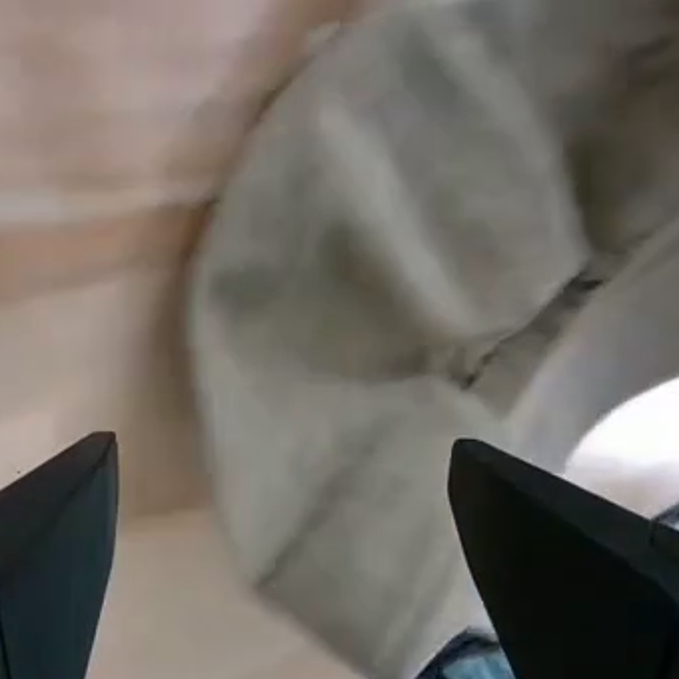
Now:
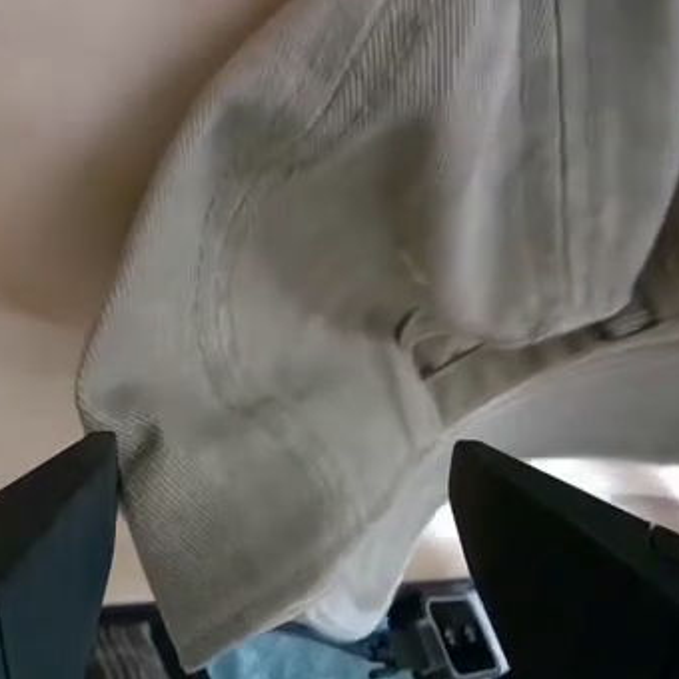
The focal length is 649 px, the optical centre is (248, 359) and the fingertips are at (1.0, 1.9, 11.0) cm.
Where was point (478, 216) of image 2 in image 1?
[419, 261]
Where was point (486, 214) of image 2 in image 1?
[424, 257]
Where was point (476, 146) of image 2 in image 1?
[384, 221]
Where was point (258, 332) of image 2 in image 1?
[312, 420]
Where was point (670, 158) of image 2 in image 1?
[532, 151]
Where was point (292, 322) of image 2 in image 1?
[335, 398]
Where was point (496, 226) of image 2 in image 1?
[438, 260]
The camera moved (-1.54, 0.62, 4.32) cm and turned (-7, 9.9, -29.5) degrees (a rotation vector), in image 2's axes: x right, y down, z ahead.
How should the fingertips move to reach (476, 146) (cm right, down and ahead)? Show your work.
Match in image 1: (384, 221)
Lens distortion: small
With the camera's turn undone = (384, 221) rotated by (7, -9.9, 29.5) degrees = (346, 202)
Shift in x = 346 - 476 = -130 px
Pixels from centre = 346 - 248 = 98 px
Depth = (focal length · move right - pixels from centre · move ahead) / shift = (649 · (-1.54) - 98 · 4.32) / (-130) = (-999.46 - 423.36) / (-130) = -1422.82 / (-130) = 10.9 cm
Right of the camera = (x - centre x) · depth / focal length = (476 - 248) · 10.9 / 649 = 3.8 cm
Down from the camera = (y - centre y) · depth / focal length = (146 - 359) · 10.9 / 649 = -3.6 cm
From the fingertips = (right, down, depth) - fingertips = (3.8, -3.6, 10.9) - (1.0, 1.9, 11.0) = (2.8, -5.5, -0.1) cm
Between the fingers? no
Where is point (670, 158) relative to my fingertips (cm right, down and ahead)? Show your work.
Match in image 1: (532, 151)
Lens distortion: small
With the camera's turn undone = (532, 151) rotated by (7, -9.9, 29.5) degrees = (498, 218)
Shift in x = 498 - 670 = -172 px
Pixels from centre = 498 - 248 = 250 px
Depth = (focal length · move right - pixels from centre · move ahead) / shift = (649 · (-1.54) - 250 · 4.32) / (-172) = (-999.46 - 1080) / (-172) = -2079.46 / (-172) = 12.1 cm
Right of the camera = (x - centre x) · depth / focal length = (670 - 248) · 12.1 / 649 = 7.9 cm
Down from the camera = (y - centre y) · depth / focal length = (158 - 359) · 12.1 / 649 = -3.7 cm
From the fingertips = (right, down, depth) - fingertips = (7.9, -3.7, 12.1) - (1.0, 1.9, 11.0) = (6.9, -5.6, 1.1) cm
Between the fingers? no
